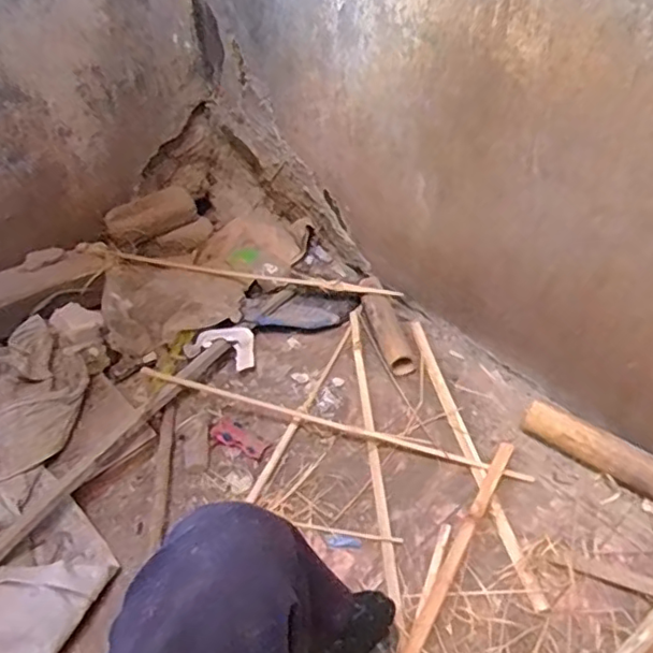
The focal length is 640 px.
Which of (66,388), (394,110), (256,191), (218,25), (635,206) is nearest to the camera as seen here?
(635,206)

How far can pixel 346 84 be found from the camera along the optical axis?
1.134 m

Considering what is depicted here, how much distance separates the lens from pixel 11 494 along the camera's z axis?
3.551 feet

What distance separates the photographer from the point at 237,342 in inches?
50.80

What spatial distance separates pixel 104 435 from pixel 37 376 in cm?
18.9

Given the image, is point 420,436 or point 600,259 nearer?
point 600,259

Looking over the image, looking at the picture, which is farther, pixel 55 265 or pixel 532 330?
pixel 55 265

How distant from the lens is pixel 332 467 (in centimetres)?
114.1

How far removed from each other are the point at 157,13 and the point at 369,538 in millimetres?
1122

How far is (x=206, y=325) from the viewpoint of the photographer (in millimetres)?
1352

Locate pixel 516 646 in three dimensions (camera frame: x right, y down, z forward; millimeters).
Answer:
(269, 453, 906)

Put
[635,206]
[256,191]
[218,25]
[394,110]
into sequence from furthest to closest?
[256,191] > [218,25] > [394,110] > [635,206]

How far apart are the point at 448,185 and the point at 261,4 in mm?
493

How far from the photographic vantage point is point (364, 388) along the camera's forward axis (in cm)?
126.9

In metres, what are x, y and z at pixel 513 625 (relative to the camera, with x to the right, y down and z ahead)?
(0.270, 0.430, 0.919)

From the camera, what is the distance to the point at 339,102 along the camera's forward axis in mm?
1171

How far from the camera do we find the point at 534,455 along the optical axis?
3.676ft

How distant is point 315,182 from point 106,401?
2.077ft

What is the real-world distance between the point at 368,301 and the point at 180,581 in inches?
37.15

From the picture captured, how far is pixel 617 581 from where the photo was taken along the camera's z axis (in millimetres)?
964

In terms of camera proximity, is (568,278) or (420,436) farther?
(420,436)

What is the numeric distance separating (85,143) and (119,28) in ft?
0.832

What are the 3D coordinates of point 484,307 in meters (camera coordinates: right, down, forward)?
(0.299, -0.035, 1.204)
